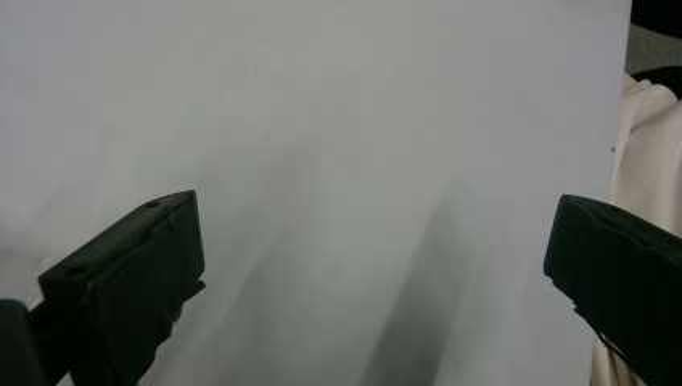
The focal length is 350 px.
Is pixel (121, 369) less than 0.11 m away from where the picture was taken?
yes
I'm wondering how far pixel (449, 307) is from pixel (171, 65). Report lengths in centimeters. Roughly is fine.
~15 cm
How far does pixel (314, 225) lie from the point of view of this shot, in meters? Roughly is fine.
~0.13 m
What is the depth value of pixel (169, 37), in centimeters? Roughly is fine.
~16 cm
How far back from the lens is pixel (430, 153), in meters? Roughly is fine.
~0.16 m
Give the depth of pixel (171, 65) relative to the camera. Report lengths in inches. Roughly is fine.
~6 in
